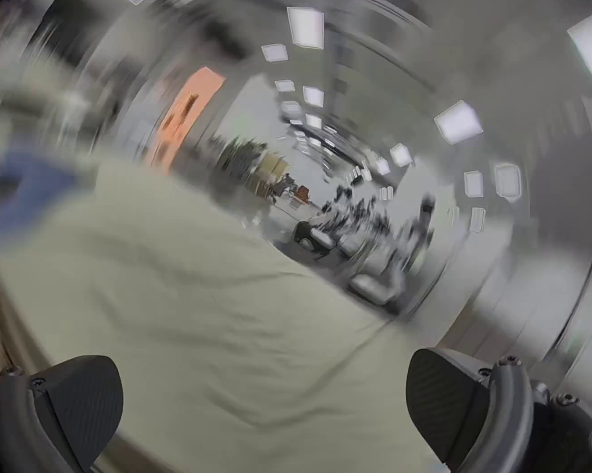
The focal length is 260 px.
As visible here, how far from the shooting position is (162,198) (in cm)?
125.3

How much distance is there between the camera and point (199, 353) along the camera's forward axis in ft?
1.287

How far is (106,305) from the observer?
0.363 meters

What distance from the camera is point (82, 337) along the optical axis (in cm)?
27.2

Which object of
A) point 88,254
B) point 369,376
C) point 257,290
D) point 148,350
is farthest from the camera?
point 257,290

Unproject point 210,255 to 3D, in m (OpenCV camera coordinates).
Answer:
(-0.287, 0.065, 0.828)

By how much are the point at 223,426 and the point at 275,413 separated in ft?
0.310

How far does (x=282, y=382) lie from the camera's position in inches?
16.55

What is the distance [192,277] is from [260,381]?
13.57 inches

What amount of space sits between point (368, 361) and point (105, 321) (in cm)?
61.4

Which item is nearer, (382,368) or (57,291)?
(57,291)

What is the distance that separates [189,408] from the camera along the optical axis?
27.8cm

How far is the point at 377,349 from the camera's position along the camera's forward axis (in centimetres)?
71.1

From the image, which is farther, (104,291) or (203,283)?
(203,283)

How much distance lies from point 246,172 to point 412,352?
23.704 ft

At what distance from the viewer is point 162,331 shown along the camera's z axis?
1.296ft

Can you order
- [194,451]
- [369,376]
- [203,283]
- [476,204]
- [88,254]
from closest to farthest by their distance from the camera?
[194,451], [88,254], [369,376], [203,283], [476,204]

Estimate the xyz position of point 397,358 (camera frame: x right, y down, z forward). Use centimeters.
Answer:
(32.1, 37.0, 70.4)

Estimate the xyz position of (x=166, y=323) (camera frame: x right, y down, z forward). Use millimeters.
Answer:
(-237, 165, 416)

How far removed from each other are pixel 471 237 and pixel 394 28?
292.9 centimetres

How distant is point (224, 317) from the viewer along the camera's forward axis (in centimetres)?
53.3

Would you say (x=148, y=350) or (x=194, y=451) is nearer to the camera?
(x=194, y=451)

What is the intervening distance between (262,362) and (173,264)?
36.8cm
